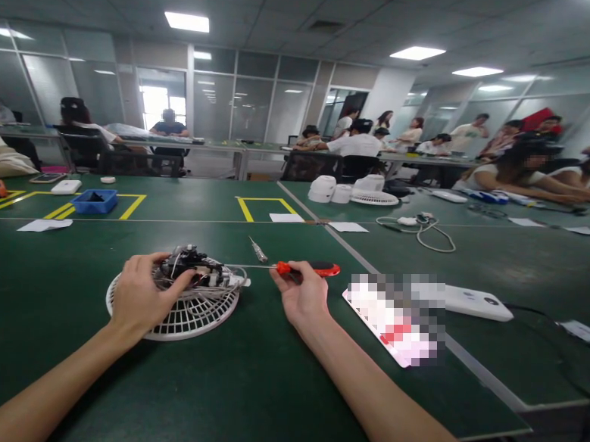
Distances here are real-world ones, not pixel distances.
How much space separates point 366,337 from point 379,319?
0.223ft

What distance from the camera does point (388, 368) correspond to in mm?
370

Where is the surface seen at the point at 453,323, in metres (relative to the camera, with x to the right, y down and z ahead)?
(0.256, 0.228, 0.467)

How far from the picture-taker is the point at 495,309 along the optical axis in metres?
0.508

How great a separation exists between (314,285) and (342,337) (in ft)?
0.276

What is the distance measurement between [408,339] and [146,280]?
383mm

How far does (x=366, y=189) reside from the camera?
44.79 inches

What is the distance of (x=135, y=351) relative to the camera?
0.279 m

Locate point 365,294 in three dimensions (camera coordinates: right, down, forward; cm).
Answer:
(11.9, 17.3, 45.9)

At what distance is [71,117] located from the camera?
6.188ft

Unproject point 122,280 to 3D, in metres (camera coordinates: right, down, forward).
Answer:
(-0.228, 0.107, 0.277)

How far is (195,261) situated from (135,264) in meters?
0.085

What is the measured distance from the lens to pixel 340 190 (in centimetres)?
109.7

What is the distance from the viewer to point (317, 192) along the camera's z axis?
1081 millimetres

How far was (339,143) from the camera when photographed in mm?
2932

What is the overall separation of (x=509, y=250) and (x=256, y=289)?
2.688ft

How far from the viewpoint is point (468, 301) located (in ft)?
1.669
